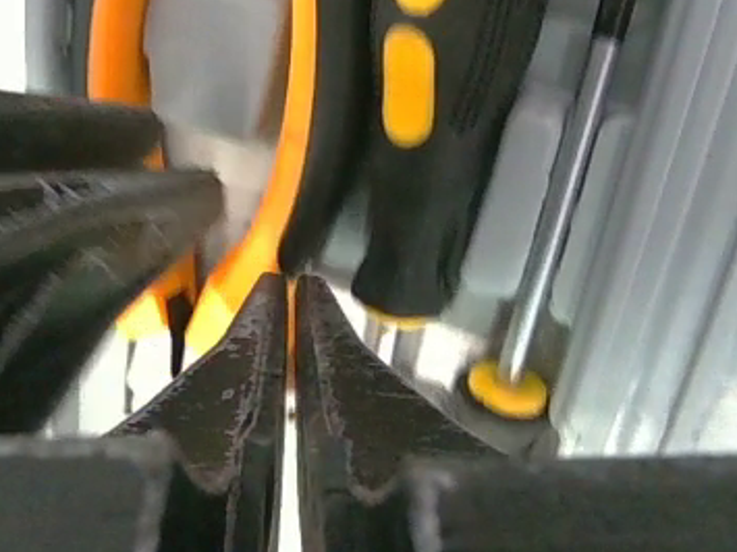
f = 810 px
In terms of distance from the camera, by what margin does point (158, 372) exceed point (679, 198) (cm)? Just the number. 5.8
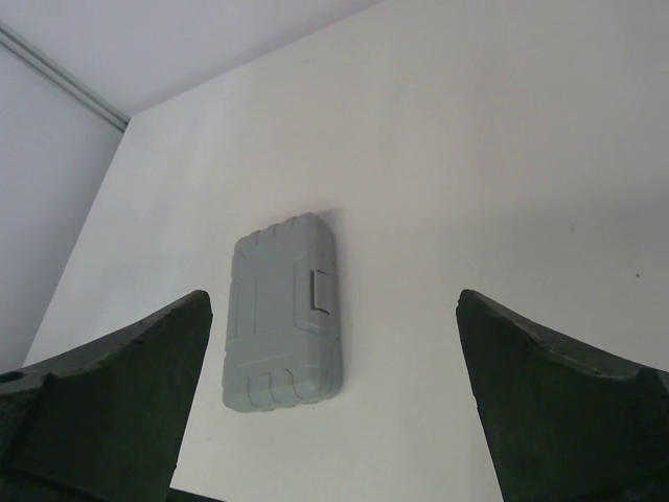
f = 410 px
In terms of distance from the camera, by what margin does point (398, 180) exceed point (462, 257) (cm)? Just the number. 7.9
